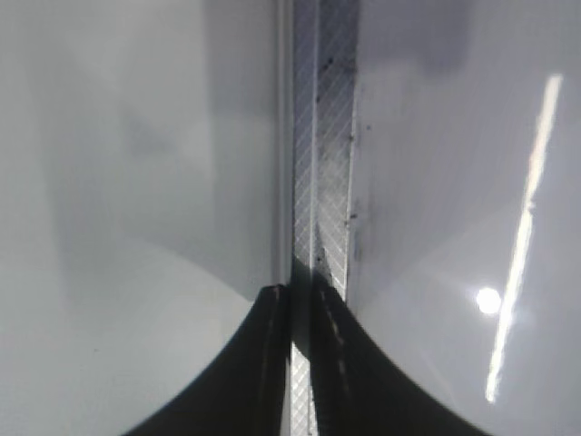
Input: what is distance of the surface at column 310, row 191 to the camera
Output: 113mm.
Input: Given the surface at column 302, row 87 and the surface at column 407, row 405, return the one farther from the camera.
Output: The surface at column 302, row 87.
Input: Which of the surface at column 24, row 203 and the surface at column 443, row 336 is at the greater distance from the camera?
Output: The surface at column 443, row 336.
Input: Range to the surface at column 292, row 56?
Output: 102mm.
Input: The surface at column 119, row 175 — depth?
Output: 105mm.
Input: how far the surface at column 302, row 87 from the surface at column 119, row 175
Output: 48mm.
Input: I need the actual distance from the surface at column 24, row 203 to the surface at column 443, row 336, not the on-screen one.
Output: 123mm.
